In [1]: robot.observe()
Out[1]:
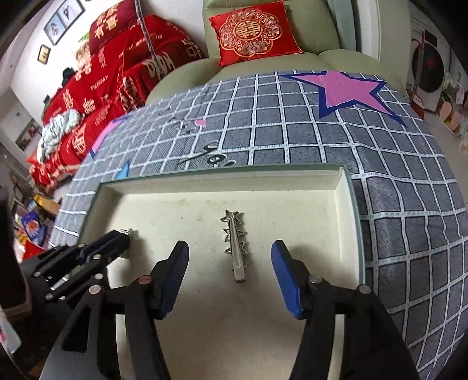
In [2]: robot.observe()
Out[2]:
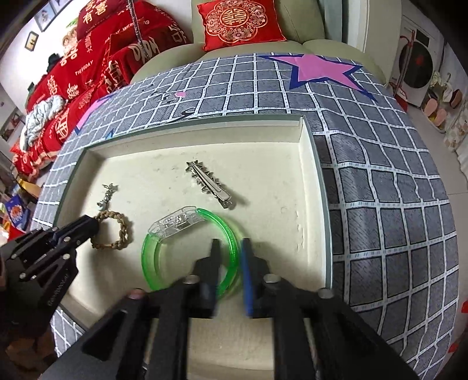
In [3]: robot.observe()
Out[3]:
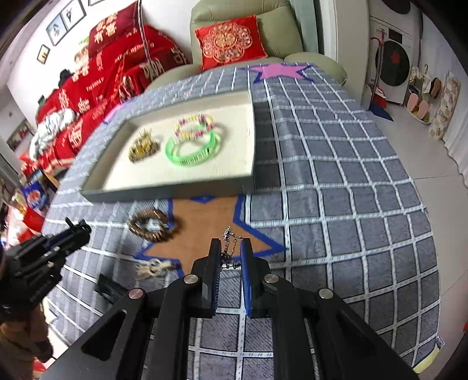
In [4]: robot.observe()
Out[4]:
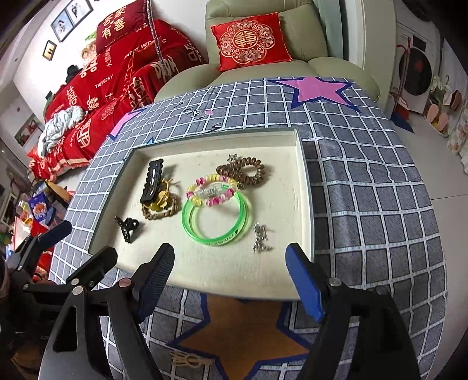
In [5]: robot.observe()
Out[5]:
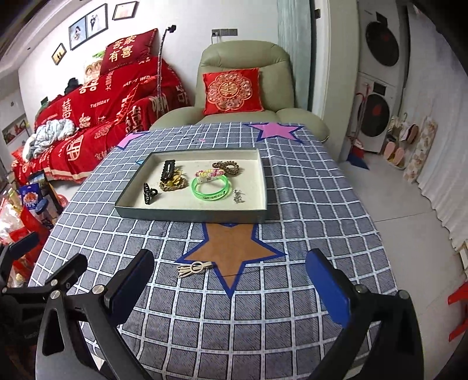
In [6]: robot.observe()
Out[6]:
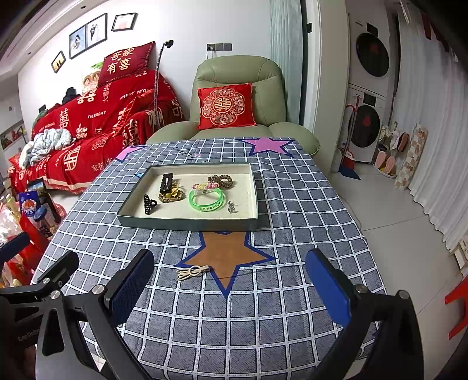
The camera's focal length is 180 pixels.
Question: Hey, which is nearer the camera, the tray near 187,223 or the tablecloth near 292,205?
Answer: the tray

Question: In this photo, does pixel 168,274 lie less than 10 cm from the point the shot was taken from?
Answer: no

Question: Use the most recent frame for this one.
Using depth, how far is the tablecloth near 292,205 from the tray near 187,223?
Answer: 23.1 cm

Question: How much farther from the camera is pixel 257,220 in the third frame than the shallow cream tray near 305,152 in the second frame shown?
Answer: 4.1 cm

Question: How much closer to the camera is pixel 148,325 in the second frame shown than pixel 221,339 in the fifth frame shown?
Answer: 11.6 cm

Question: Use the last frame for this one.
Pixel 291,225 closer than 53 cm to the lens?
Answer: yes

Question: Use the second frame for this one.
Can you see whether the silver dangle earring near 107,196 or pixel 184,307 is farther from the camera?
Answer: the silver dangle earring near 107,196

